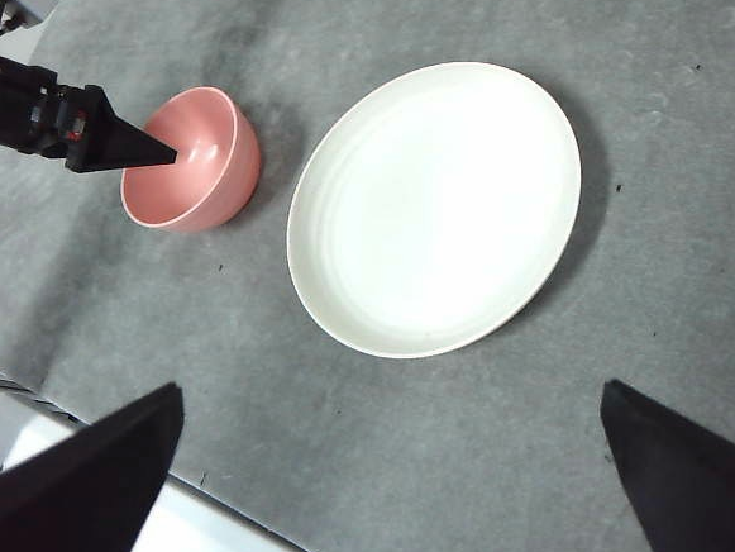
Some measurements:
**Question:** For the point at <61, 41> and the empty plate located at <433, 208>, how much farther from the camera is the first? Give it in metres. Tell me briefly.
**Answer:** 0.366 m, approximately.

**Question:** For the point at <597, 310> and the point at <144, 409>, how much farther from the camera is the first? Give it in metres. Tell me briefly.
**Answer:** 0.195 m, approximately.

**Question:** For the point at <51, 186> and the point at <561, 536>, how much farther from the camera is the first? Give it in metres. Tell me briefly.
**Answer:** 0.351 m, approximately.

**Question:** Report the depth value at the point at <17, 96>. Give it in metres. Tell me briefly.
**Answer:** Close to 0.391 m.

